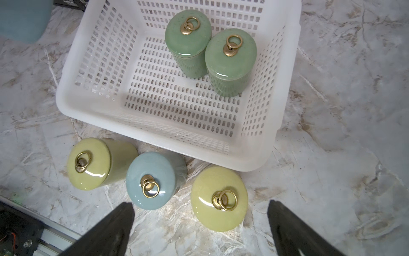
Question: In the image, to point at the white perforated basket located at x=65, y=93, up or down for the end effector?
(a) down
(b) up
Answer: b

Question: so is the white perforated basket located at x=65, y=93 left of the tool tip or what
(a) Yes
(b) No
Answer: a

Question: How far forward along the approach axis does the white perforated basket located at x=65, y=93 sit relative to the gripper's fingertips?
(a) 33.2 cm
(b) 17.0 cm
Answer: b

